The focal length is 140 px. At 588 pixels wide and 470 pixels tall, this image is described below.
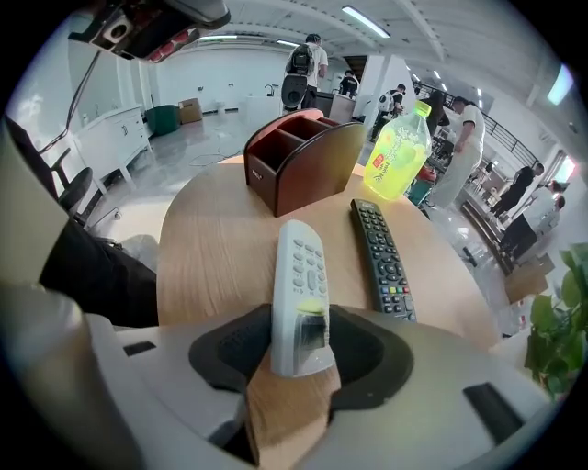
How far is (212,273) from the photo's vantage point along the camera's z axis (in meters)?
0.13

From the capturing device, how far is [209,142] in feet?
5.03

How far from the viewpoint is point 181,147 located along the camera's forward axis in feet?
4.66

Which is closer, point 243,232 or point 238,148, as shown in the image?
point 243,232

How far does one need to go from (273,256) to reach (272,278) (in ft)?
0.09

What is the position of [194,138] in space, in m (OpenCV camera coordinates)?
(-1.646, -1.603, 1.677)

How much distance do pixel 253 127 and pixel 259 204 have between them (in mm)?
2961

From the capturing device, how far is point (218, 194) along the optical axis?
0.676 ft

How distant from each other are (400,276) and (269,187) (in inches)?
7.48

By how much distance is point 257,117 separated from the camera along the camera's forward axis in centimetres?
240.6

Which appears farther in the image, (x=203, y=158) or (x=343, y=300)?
(x=203, y=158)

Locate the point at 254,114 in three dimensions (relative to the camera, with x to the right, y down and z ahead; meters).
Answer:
(-0.865, -2.611, 2.331)

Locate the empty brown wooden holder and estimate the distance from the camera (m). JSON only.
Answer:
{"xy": [299, 166], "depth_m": 0.146}

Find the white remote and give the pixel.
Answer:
(299,304)

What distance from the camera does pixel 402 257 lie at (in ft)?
0.59

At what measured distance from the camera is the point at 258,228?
0.18 meters

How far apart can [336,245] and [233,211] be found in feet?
0.49

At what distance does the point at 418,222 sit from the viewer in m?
0.24

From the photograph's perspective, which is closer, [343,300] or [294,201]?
[343,300]
